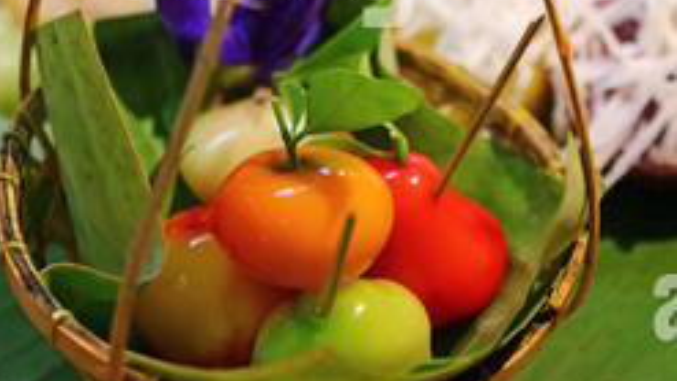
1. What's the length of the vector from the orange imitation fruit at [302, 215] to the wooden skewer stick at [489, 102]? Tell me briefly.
Approximately 45 mm.
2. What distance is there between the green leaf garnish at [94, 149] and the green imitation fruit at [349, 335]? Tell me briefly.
Close to 56 mm.
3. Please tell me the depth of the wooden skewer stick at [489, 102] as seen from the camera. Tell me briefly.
333 mm from the camera.
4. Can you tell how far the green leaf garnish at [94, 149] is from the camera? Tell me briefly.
Close to 328 mm.
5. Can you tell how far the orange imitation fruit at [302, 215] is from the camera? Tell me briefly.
Maybe 307 mm.
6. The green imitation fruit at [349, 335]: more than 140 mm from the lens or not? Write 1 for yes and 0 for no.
1
